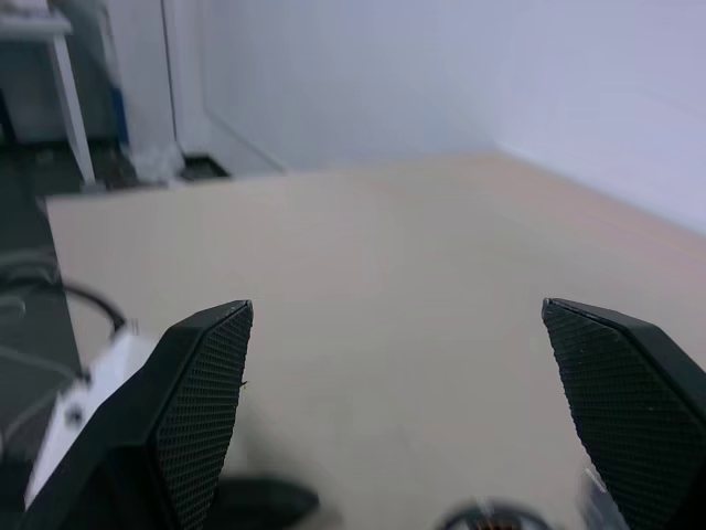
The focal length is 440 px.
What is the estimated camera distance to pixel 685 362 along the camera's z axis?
0.222 feet

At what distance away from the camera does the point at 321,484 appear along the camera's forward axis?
25.1 cm

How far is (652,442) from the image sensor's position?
67 millimetres

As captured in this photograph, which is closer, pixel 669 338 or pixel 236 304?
pixel 669 338

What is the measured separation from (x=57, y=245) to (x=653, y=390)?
507 millimetres

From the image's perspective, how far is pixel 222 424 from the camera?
0.08 metres

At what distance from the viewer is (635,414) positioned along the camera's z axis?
2.75 inches

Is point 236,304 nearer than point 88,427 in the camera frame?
No

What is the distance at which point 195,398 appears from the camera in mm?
70

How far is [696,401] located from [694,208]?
0.72m

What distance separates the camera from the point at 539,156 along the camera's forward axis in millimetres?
773

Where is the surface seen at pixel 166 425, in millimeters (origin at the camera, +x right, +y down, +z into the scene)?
(-25, 23, 60)

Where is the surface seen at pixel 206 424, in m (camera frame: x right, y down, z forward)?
(-0.024, 0.027, 0.074)

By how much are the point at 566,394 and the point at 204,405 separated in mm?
74

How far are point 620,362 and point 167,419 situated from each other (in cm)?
7.4

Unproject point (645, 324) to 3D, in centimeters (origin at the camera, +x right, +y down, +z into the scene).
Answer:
(5.4, 1.1, 7.7)

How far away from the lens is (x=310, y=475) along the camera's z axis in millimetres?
255

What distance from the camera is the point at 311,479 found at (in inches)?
9.97
